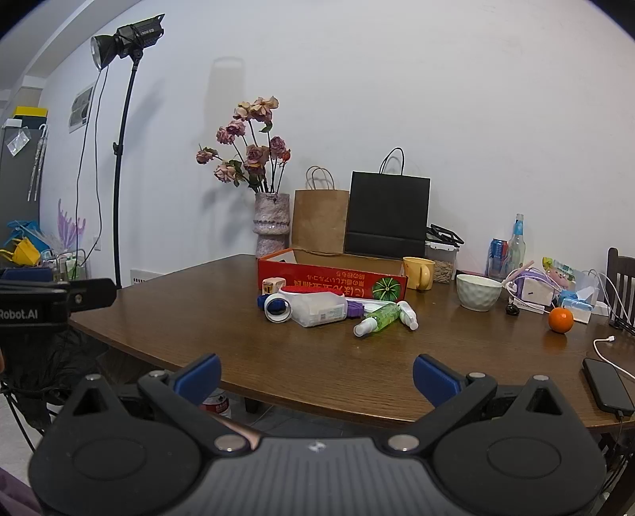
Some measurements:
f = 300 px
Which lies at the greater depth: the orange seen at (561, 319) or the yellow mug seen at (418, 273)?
The yellow mug
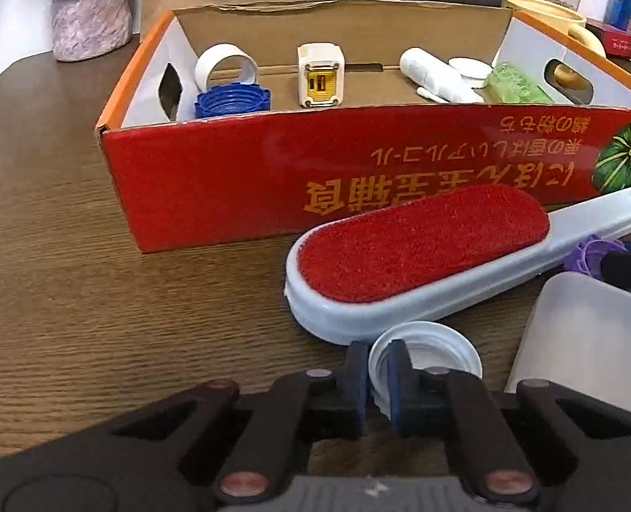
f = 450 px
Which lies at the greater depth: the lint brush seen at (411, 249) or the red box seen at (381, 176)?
The red box
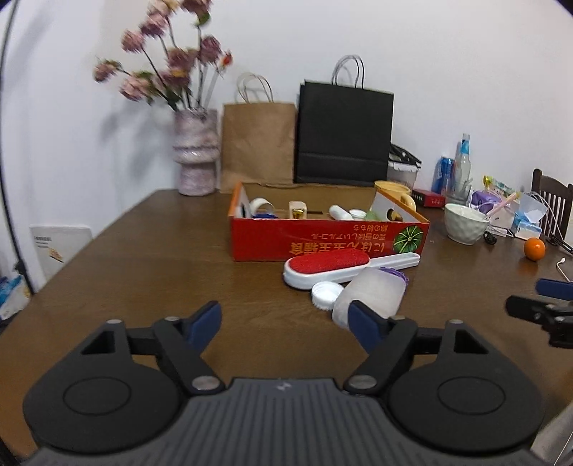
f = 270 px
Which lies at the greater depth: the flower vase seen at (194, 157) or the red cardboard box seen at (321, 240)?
The flower vase
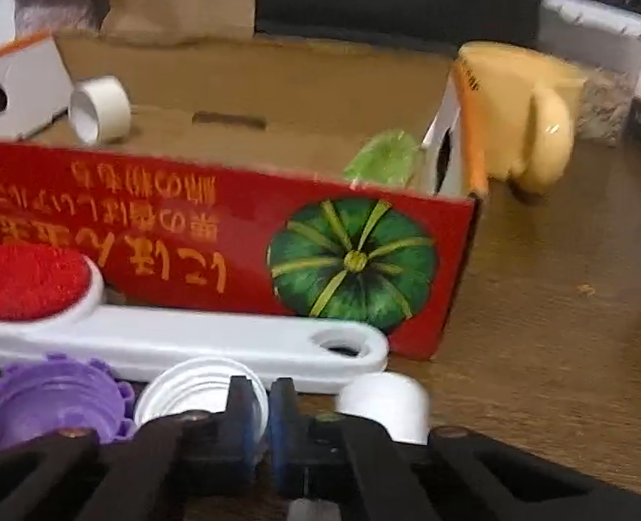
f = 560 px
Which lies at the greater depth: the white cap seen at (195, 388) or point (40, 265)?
Point (40, 265)
